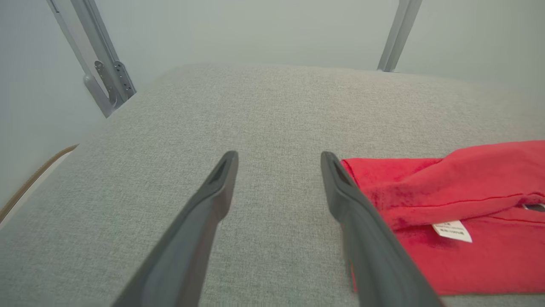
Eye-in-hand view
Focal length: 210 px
Is the gap between the camera and the point at <336, 235> smaller than 0.29 m? Format: JSON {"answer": true}
Checking: how far is the point at <280, 147> from my camera right now? (in m) Format: JSON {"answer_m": 0.236}
For the point at <440, 93> and the point at <460, 236>, how much farther from the camera is the first? (in m) Format: JSON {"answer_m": 0.167}
Estimate how far from the lens the point at <301, 149> is. (in m) Format: JSON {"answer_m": 0.233}
how far between the point at <319, 38> and the point at <280, 147>
(in m) Format: JSON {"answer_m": 0.555}
